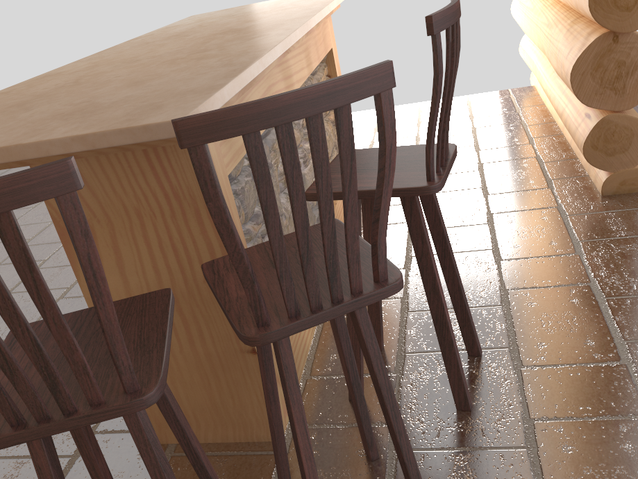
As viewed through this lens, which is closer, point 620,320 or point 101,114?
point 101,114

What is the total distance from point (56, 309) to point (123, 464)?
1437 millimetres

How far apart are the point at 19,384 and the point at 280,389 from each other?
4.03 feet

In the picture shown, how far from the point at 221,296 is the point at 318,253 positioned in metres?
0.26

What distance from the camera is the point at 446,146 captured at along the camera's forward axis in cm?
190

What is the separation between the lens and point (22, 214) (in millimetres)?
5186

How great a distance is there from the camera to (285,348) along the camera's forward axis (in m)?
1.38

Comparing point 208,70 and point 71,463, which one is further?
point 71,463

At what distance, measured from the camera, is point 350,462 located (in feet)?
6.64

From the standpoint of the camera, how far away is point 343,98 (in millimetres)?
1067

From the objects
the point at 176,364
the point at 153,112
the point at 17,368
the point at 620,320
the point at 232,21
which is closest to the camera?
the point at 17,368

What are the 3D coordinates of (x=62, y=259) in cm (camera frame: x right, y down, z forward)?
(-171, 13, 411)

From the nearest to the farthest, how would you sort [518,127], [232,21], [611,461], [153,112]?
[153,112] → [611,461] → [232,21] → [518,127]

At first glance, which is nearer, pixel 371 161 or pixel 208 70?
pixel 208 70

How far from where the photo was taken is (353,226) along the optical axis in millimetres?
1221

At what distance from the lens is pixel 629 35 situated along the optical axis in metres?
3.01

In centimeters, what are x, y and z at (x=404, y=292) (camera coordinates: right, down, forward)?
(40, 25, 290)

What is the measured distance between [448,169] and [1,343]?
4.31 feet

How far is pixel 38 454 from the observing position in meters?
1.24

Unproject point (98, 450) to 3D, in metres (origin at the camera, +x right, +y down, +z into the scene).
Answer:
(-0.57, 0.54, 1.59)

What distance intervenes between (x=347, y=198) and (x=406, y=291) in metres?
1.80

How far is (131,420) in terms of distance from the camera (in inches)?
49.1

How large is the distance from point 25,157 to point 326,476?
51.9 inches
